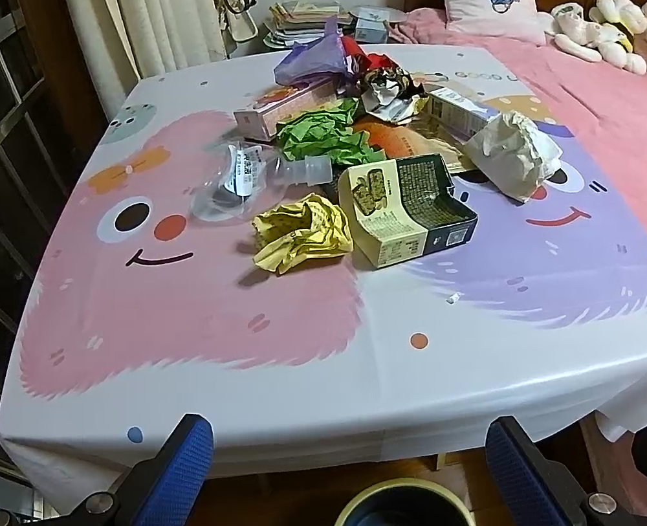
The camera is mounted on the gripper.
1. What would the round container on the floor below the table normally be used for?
Holding trash
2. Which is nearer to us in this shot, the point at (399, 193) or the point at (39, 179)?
the point at (399, 193)
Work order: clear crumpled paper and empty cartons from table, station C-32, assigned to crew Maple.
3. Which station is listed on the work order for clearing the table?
Station C-32
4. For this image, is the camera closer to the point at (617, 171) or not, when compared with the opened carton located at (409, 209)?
no
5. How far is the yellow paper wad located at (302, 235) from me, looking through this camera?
11.7in
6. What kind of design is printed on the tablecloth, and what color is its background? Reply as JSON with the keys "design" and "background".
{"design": "cartoon furry creatures with faces", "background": "white"}
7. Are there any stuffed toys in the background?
Yes, there are white stuffed toys at the upper right.
